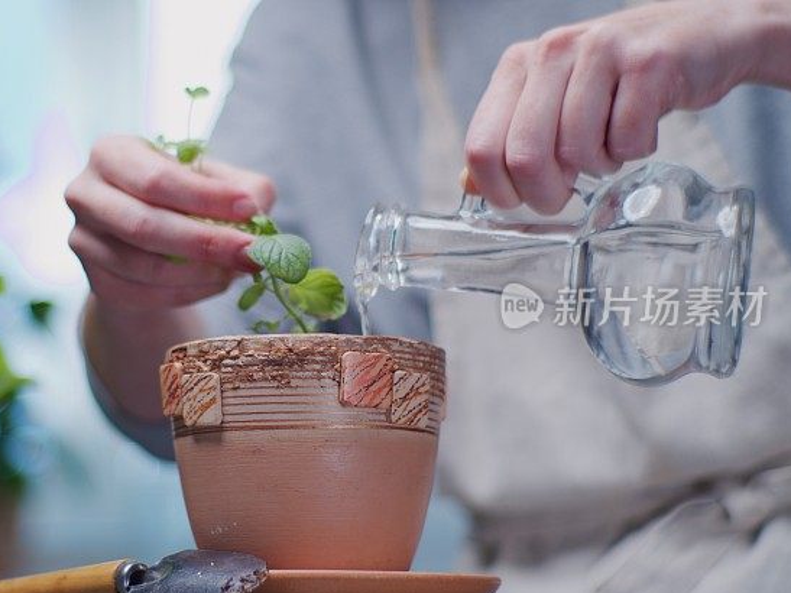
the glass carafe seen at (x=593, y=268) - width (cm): 8
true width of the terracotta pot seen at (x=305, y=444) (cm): 12
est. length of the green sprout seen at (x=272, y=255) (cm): 12
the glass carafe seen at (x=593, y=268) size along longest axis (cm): 19
